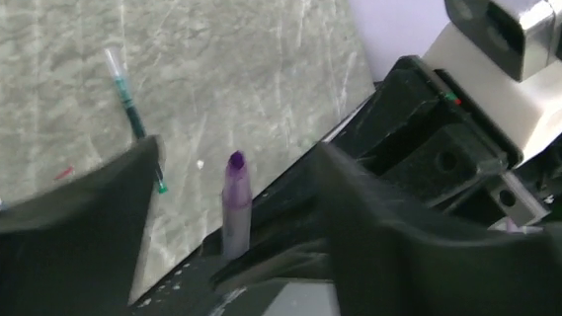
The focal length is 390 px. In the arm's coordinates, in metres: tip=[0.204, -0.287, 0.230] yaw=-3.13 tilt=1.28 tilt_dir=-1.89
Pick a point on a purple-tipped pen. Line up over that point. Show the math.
Purple-tipped pen: pixel (237, 189)
Where the gripper would land: (36, 170)
Error right in the image ≈ -0.015 m, ignoring height (the point only appears right of the landing spot because of the viewpoint)
Error up in the image ≈ -0.017 m
Image right, in the arm's axes = (cos(yaw), sin(yaw)) = (cos(-3.13), sin(-3.13)) = (-1.000, -0.012)
Image up, in the arm's axes = (-sin(yaw), cos(yaw)) = (0.012, -1.000)
Move = error right · image right + error up · image up = -0.015 · (-1.000, -0.012) + (-0.017) · (0.012, -1.000) = (0.015, 0.017) m
Goal = tip + move = (0.204, -0.287) + (0.015, 0.017) = (0.219, -0.270) m
Distance to move = √(0.015² + 0.017²) = 0.023 m
Lined up to begin with (within 0.02 m)? 0.023 ≥ 0.02, so no
